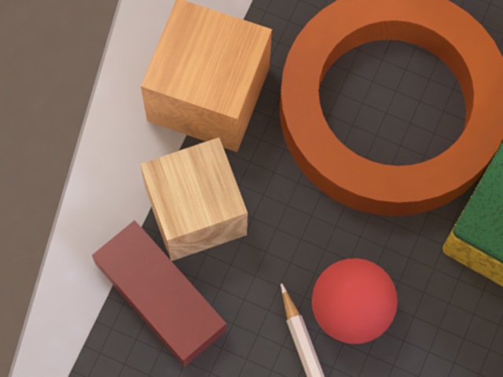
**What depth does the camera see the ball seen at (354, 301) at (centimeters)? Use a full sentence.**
The ball seen at (354, 301) sits 61.1 cm from the camera.

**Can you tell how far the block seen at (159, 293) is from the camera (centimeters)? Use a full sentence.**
Seen from the camera, the block seen at (159, 293) lies at a depth of 63.3 cm.

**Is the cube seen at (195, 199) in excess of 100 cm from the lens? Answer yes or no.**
no

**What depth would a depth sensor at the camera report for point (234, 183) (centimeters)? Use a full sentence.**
Looking through the camera, point (234, 183) is about 62.7 cm away.

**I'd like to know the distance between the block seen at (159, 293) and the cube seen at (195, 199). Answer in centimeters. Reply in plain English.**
Straight-line distance, the block seen at (159, 293) to the cube seen at (195, 199): 4.8 cm.

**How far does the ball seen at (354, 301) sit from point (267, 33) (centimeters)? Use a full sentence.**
The straight-line distance between point (267, 33) and the ball seen at (354, 301) is 13.4 cm.

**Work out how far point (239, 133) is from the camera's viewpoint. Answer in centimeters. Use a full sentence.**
Seen from the camera, point (239, 133) lies at a depth of 65.5 cm.

